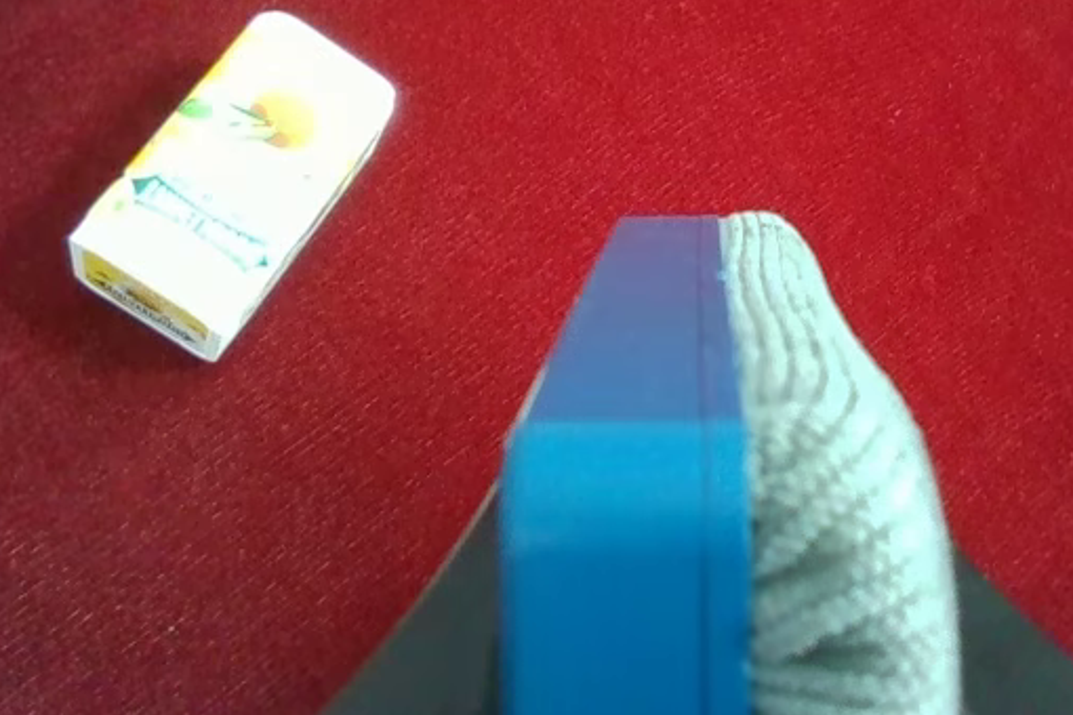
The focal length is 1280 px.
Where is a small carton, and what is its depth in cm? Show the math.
Position in the image: (230, 186)
Edge pixels: (131, 315), (334, 42)
Span in the image = √((334 − 131)² + (315 − 42)²) = 340 px
Real span ≈ 8.6 cm
Depth = focal length × real span ÷ span in the image = 1280 × 8.6 ÷ 340 = 32.4 cm
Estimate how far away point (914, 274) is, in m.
0.433
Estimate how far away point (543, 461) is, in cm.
7.3
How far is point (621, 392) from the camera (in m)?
0.081
